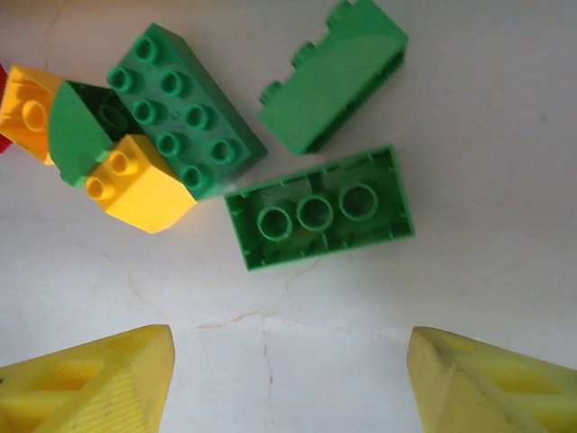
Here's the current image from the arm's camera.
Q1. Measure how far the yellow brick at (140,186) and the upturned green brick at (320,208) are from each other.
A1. approx. 7.1 centimetres

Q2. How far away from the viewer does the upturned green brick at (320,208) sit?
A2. approx. 13.4 centimetres

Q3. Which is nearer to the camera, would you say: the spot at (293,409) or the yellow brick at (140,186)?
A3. the yellow brick at (140,186)

